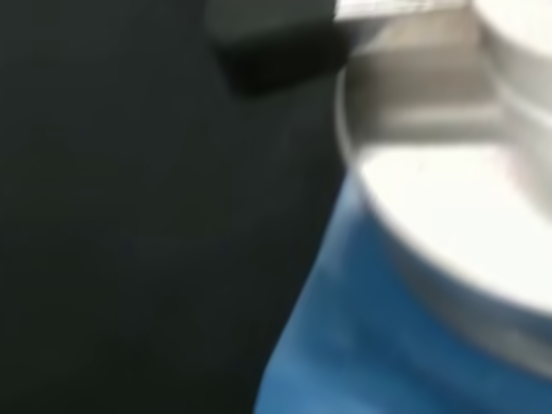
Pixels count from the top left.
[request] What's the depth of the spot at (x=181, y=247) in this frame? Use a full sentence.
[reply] The distance between the lens and the spot at (x=181, y=247) is 0.363m.
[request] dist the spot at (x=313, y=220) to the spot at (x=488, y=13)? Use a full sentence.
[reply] The distance of the spot at (x=313, y=220) from the spot at (x=488, y=13) is about 0.151m.
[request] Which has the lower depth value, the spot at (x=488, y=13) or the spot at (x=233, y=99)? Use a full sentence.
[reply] Out of the spot at (x=488, y=13) and the spot at (x=233, y=99), closest to the camera is the spot at (x=488, y=13).
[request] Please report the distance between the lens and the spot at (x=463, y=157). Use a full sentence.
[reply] In camera coordinates, the spot at (x=463, y=157) has a depth of 0.228m.
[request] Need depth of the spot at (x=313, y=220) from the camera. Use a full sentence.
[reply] From the lens, the spot at (x=313, y=220) is about 0.354m away.
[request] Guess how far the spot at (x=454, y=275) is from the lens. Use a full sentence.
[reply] The distance between the lens and the spot at (x=454, y=275) is 0.212m.
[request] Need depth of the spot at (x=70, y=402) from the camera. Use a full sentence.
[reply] The z-distance from the camera to the spot at (x=70, y=402) is 0.337m.
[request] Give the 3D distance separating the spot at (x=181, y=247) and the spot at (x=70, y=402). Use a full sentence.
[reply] In the real scene, the spot at (x=181, y=247) and the spot at (x=70, y=402) are separated by 0.063m, point to point.
